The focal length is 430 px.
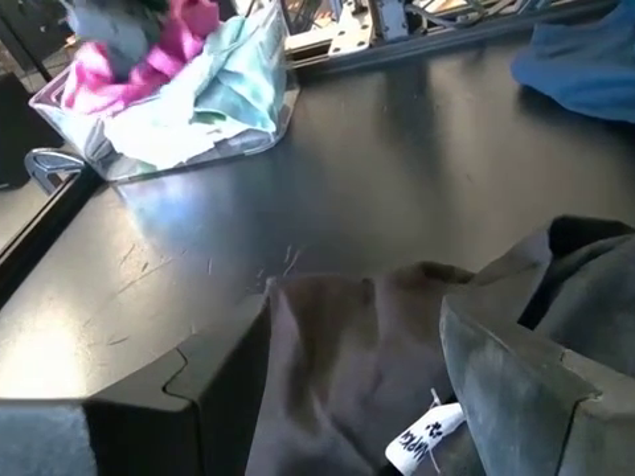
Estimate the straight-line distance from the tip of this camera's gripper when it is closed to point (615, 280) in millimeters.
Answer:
117

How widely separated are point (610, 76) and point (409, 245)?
0.635 feet

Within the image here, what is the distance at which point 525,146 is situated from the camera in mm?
322

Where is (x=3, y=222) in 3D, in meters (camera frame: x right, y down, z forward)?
(-2.001, -0.096, 2.726)

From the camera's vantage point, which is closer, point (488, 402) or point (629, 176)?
point (488, 402)

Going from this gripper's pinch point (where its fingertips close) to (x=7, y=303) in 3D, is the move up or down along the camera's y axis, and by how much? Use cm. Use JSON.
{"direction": "down", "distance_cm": 3.9}

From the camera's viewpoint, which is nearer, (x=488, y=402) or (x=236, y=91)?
(x=488, y=402)

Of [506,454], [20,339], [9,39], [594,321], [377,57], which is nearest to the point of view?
[506,454]

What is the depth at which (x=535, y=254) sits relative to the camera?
190 mm

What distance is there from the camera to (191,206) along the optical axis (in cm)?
40.8

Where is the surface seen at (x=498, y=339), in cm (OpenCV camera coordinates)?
(3.4, 1.9, 8.0)

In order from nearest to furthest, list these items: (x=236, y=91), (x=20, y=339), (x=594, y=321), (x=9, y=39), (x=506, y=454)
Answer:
1. (x=506, y=454)
2. (x=594, y=321)
3. (x=20, y=339)
4. (x=236, y=91)
5. (x=9, y=39)

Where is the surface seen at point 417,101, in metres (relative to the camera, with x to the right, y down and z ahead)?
(0.099, -0.135, 0.423)

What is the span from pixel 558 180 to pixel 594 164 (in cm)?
2.7

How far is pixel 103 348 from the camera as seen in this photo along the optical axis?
30.2 cm

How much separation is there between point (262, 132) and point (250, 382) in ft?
1.264

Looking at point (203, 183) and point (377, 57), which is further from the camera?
point (377, 57)

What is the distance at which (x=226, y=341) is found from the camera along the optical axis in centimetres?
7.6

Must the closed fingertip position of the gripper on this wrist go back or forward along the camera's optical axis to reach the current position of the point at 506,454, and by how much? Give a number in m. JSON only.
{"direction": "back", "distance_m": 0.033}

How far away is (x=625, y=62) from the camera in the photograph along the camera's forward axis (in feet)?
1.026

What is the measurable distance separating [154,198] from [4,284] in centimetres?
16.0

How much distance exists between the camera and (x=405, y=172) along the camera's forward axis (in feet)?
1.128

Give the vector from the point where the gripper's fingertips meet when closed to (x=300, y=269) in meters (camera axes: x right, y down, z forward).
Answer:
(-0.023, 0.001, 0.190)

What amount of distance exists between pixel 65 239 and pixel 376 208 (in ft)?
1.059

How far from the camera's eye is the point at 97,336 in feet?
1.030

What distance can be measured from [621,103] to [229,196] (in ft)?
1.048

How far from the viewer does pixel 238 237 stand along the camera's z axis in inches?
13.75
